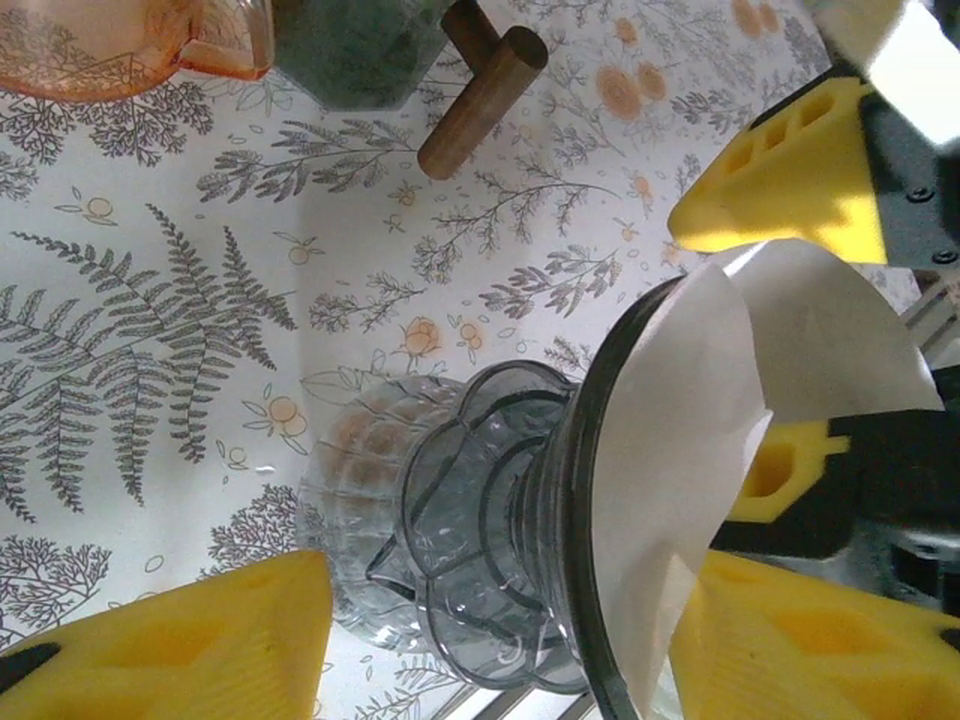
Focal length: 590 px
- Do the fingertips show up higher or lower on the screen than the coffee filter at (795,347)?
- Lower.
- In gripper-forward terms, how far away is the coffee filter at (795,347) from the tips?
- 5 cm.
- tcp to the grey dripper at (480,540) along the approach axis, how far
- 5 cm.
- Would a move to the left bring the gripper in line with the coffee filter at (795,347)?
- No.
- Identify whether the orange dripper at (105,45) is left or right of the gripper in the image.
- Left.
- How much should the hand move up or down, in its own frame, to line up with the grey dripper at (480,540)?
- Down: 4 cm.
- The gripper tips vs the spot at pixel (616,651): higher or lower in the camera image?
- Higher.
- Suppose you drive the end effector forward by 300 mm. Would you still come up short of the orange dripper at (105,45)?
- No.
